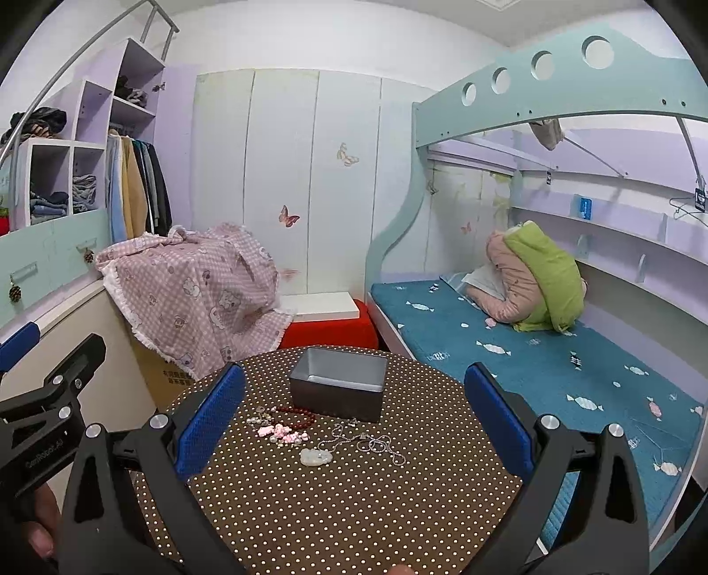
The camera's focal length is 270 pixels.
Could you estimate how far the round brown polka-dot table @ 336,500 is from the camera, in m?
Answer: The depth is 0.254 metres.
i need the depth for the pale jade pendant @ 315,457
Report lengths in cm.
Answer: The pale jade pendant @ 315,457 sits about 31.0 centimetres away.
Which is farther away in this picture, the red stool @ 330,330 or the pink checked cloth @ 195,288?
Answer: My answer is the red stool.
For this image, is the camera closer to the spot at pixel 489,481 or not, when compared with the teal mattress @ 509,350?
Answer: yes
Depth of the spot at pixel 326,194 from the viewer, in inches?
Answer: Looks like 61.4 inches.
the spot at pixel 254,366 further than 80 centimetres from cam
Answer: no
